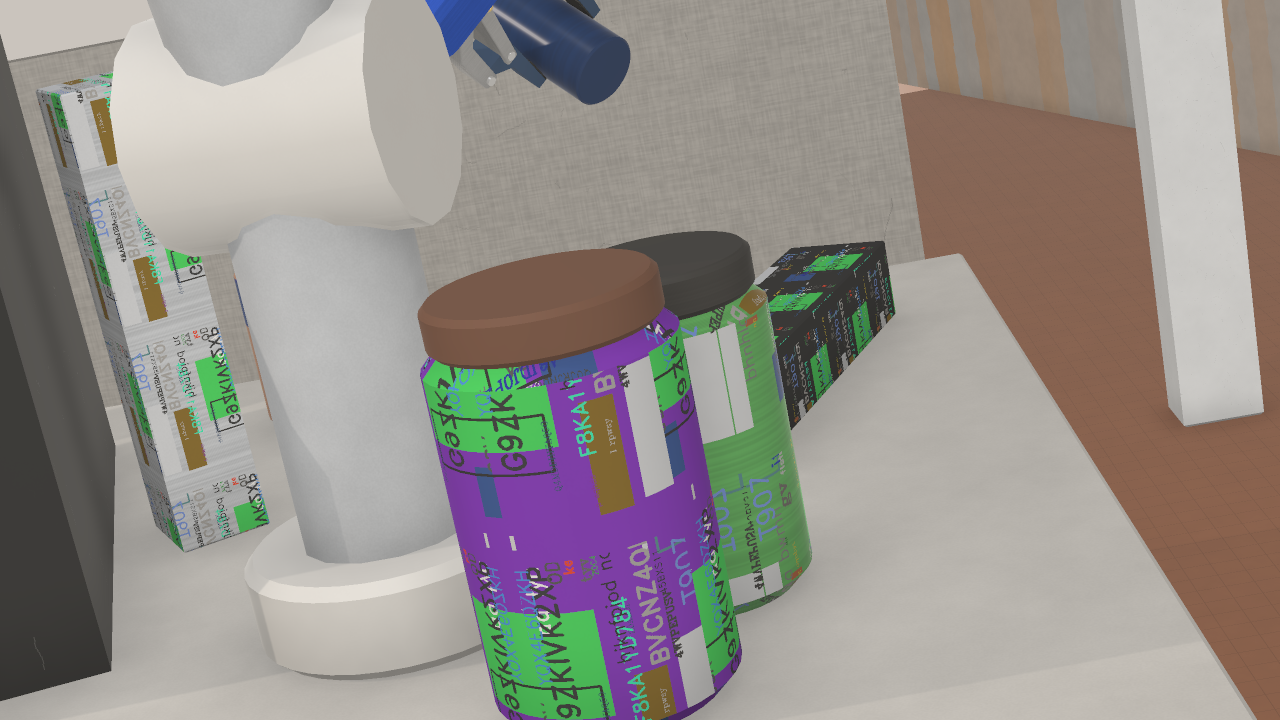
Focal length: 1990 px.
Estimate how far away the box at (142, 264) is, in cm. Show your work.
Actual size ≈ 19.9 cm
Edge pixels: (91, 76), (219, 540)
Size in pixels = sqrt((219 - 91)^2 + (540 - 76)^2) = 481 px
Distance from the camera = focal length * actual size / size in pixels = 1990 * 19.9 / 481 = 82.3 cm
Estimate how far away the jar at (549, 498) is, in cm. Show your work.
Actual size ≈ 7.8 cm
Edge pixels: (453, 517), (707, 469)
Size in pixels = sqrt((707 - 453)^2 + (517 - 469)^2) = 258 px
Distance from the camera = focal length * actual size / size in pixels = 1990 * 7.8 / 258 = 60.2 cm
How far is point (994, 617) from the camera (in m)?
0.632
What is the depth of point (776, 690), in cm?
61.2
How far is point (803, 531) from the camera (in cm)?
68.0
